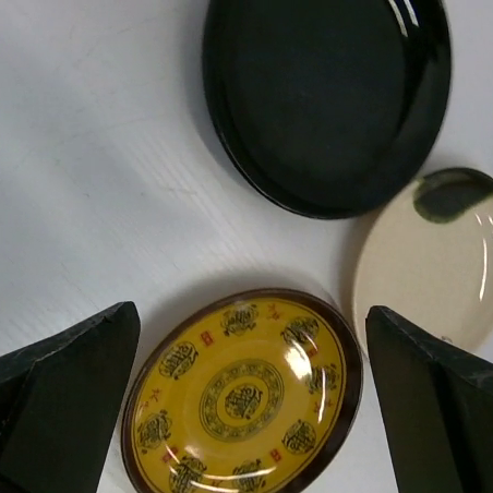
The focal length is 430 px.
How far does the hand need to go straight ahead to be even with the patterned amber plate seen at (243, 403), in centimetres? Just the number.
1.8

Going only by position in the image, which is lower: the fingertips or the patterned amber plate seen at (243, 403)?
the patterned amber plate seen at (243, 403)

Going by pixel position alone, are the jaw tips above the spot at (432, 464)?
yes

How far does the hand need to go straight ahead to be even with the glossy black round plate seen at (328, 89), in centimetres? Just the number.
13.2

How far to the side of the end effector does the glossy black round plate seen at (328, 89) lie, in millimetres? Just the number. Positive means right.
38

